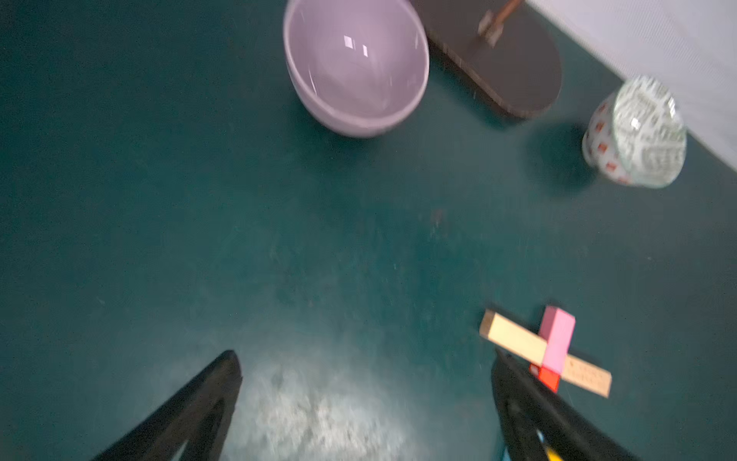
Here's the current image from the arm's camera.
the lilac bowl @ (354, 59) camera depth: 0.241 meters.
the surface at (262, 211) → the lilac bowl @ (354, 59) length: 0.157 meters.
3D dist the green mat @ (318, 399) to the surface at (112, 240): 0.206 meters.
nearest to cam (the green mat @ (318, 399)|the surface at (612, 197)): The green mat @ (318, 399).
